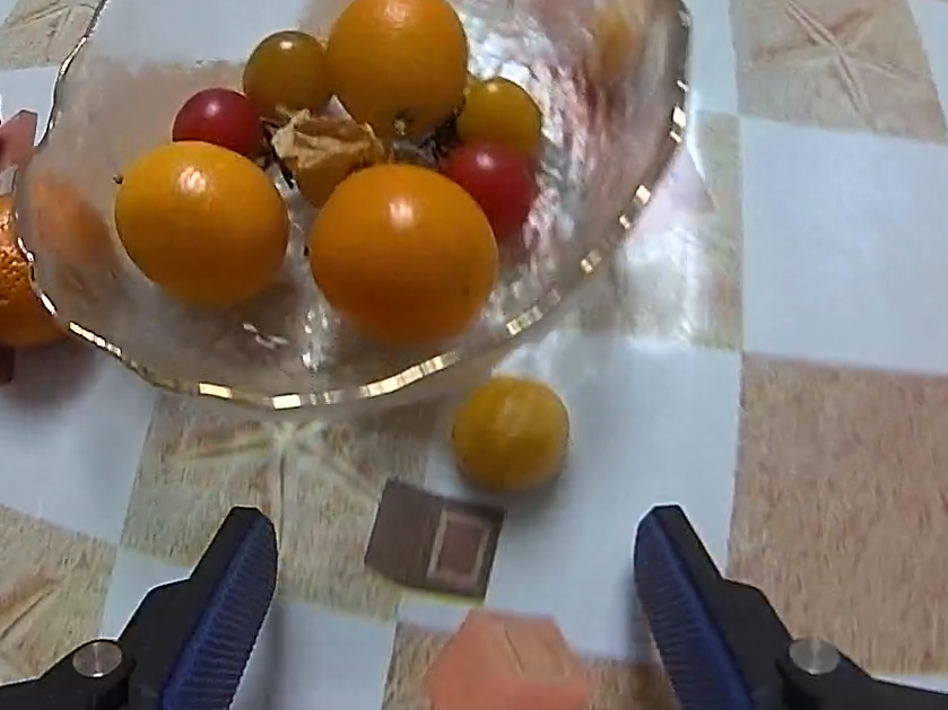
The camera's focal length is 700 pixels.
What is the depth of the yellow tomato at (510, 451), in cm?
12.9
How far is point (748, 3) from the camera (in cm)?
17.7
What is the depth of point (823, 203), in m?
0.151
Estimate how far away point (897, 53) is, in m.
0.164
